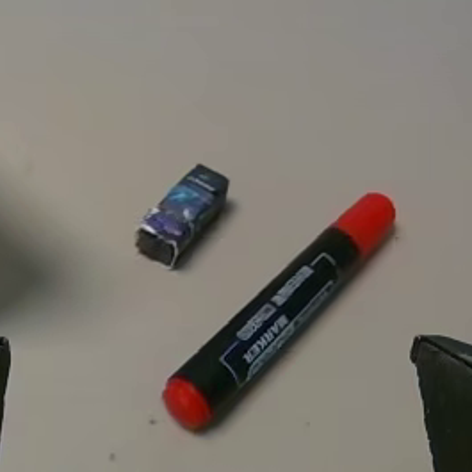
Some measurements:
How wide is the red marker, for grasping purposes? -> 1.9 cm
